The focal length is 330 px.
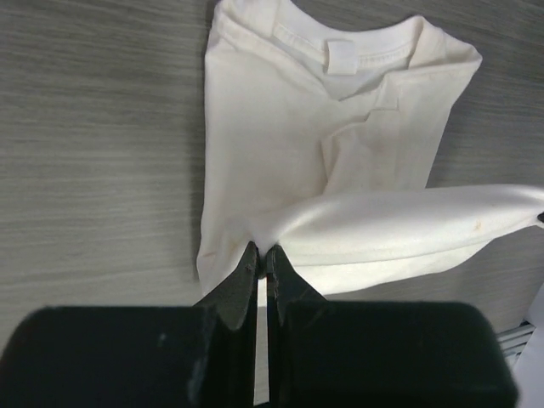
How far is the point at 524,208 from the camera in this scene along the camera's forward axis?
236mm

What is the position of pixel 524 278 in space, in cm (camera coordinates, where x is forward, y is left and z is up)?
(58.7, -44.7, -12.9)

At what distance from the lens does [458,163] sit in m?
0.388

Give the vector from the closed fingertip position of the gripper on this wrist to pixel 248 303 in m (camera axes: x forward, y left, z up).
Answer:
(-0.070, 0.002, -0.005)

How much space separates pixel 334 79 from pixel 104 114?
0.594ft

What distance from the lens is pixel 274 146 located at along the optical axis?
28.2 cm

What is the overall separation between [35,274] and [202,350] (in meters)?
0.285

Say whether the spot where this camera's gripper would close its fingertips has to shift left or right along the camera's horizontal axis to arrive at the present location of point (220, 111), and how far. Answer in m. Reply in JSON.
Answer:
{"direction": "left", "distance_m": 0.036}

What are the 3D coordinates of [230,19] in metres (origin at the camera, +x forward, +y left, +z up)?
(0.225, 0.029, 0.127)

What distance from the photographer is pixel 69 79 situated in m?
0.210

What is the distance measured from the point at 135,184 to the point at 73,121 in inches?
2.31

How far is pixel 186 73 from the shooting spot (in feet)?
0.772

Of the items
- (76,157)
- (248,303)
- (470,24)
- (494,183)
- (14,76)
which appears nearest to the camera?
(248,303)

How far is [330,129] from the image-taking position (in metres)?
0.295

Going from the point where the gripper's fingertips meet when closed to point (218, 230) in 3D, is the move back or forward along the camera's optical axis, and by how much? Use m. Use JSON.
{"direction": "forward", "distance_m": 0.127}

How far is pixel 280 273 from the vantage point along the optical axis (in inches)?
3.99

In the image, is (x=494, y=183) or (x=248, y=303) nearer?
(x=248, y=303)

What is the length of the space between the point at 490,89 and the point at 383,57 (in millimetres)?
157

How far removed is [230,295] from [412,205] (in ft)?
0.468

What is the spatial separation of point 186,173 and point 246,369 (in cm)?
22.5

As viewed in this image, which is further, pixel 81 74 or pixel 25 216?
pixel 25 216

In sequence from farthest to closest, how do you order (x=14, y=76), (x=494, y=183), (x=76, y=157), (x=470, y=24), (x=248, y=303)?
(x=494, y=183) > (x=470, y=24) > (x=76, y=157) > (x=14, y=76) > (x=248, y=303)

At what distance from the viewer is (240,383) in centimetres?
6.1

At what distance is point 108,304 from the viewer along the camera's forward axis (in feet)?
0.922

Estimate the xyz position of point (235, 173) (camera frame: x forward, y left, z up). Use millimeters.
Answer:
(277, 31, 27)

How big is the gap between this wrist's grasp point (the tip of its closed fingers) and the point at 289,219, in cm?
1.7

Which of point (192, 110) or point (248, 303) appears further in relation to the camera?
point (192, 110)
